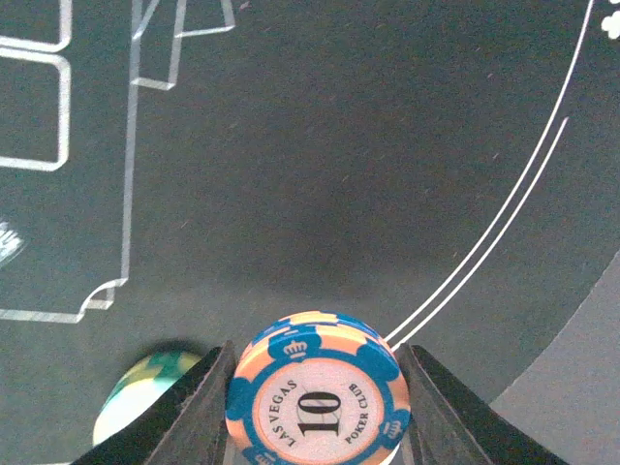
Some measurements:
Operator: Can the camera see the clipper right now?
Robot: no
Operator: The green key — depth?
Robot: green key not visible
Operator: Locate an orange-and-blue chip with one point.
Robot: (319, 388)
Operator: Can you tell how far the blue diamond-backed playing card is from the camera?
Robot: can't see any blue diamond-backed playing card
